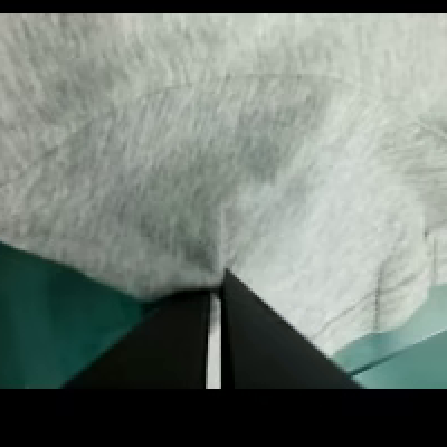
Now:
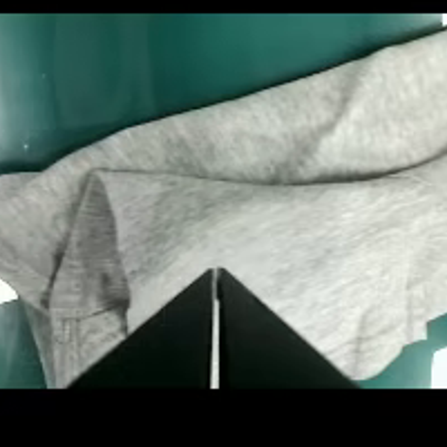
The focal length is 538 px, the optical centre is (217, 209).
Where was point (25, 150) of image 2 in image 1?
out of view
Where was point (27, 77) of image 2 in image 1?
out of view
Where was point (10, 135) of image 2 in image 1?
out of view
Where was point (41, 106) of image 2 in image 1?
out of view
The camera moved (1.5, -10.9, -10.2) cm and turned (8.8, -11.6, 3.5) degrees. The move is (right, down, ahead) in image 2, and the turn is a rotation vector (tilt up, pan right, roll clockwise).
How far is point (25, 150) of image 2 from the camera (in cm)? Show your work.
Same point in image 1: out of view, so can't triangulate
Depth ≈ 24.3 cm
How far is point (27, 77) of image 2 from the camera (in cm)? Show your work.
Same point in image 1: out of view, so can't triangulate
Depth ≈ 23.7 cm
